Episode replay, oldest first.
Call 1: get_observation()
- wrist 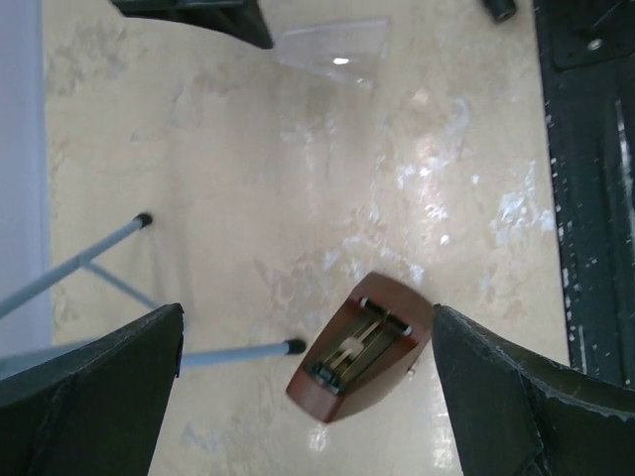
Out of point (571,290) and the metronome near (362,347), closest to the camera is the metronome near (362,347).
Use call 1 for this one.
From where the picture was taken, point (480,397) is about 9.9 cm away.
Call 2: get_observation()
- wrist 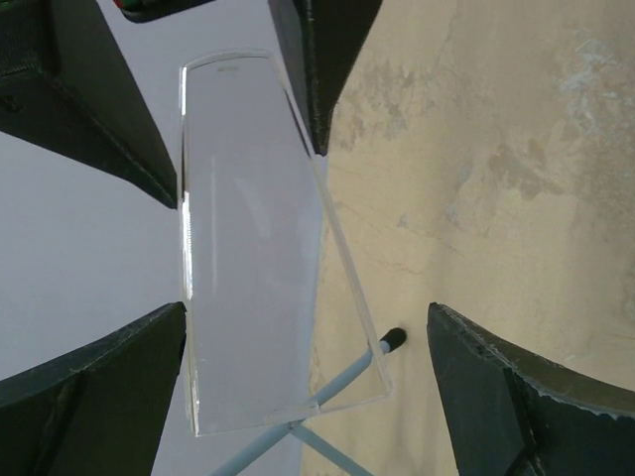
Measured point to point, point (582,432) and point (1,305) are 59.1 cm apart.
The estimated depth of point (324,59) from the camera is 11.4 cm.
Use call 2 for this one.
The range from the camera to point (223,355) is 14.7 cm.
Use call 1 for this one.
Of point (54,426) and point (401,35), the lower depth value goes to point (54,426).
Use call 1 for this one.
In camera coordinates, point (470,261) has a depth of 44.3 cm.
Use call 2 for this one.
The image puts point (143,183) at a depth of 14.0 cm.
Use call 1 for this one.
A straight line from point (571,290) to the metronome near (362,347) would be 22.7 cm long.
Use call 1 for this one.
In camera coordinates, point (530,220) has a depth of 42.4 cm.
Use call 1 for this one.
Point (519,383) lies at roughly 8.0 cm from the camera.
